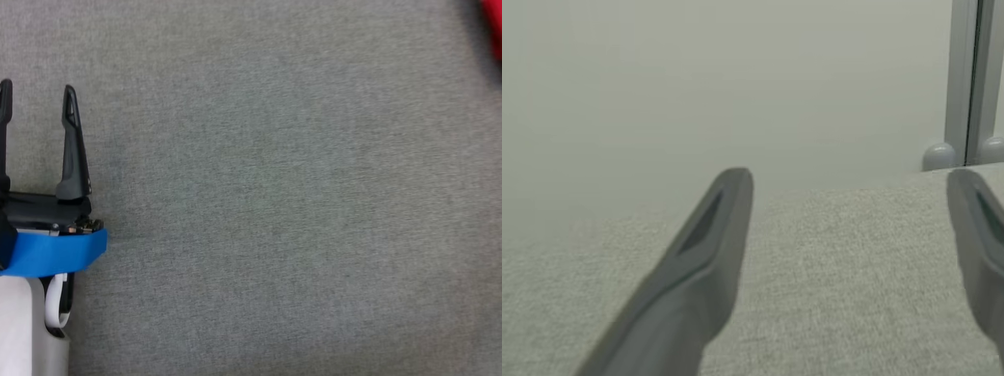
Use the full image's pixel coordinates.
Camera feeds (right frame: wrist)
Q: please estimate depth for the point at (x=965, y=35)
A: 50 centimetres
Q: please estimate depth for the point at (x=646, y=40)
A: 50 centimetres
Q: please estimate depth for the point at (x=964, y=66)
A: 52 centimetres
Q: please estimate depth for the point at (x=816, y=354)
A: 17 centimetres
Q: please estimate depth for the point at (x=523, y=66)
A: 52 centimetres
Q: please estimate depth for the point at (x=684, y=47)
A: 50 centimetres
